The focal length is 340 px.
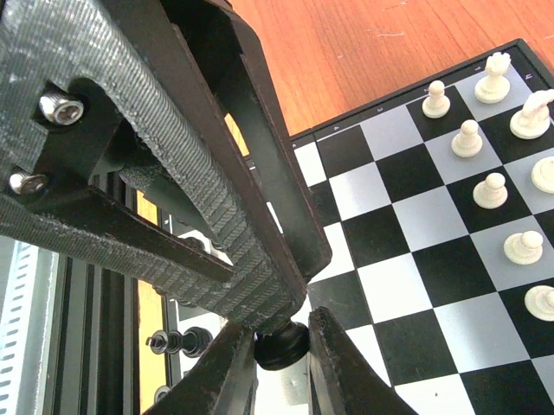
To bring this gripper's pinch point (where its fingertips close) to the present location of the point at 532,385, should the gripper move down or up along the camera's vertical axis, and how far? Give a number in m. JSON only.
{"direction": "down", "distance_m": 0.046}

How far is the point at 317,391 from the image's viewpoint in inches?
2.73

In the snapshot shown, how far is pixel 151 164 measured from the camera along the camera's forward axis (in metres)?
0.11

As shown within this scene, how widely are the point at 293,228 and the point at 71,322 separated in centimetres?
28.9

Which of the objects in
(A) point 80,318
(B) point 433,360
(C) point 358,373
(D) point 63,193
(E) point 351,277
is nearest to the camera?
(C) point 358,373

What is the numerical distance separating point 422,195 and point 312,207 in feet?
0.42

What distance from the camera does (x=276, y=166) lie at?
0.308ft

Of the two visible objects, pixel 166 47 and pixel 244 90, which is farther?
pixel 244 90

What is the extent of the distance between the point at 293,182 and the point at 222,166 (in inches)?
1.21

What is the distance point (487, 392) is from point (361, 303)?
0.07m

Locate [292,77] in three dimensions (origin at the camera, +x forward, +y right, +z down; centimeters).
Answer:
(29.3, 1.3, -11.2)

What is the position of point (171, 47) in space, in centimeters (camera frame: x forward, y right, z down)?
(6.4, -2.0, -3.0)

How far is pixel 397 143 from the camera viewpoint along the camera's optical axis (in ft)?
0.71

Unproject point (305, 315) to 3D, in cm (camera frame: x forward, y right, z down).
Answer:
(20.1, 1.7, 6.4)

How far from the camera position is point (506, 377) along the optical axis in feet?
0.51

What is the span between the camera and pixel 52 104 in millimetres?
64

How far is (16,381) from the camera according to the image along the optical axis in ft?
0.97

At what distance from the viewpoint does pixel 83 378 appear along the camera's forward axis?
271 millimetres

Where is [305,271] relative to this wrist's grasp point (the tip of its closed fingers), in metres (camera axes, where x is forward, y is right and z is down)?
(0.002, 0.007, -0.016)

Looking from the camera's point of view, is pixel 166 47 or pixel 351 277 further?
pixel 351 277

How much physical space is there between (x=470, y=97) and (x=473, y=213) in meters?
0.08

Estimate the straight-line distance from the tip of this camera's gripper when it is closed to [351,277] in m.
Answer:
0.11

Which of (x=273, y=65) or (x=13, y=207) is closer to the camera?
(x=13, y=207)

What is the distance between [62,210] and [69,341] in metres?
0.27

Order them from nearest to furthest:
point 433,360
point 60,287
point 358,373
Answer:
point 358,373, point 433,360, point 60,287

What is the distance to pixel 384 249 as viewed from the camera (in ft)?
0.64

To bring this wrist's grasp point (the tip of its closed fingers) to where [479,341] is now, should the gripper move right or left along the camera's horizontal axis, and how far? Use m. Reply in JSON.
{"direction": "right", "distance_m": 0.097}
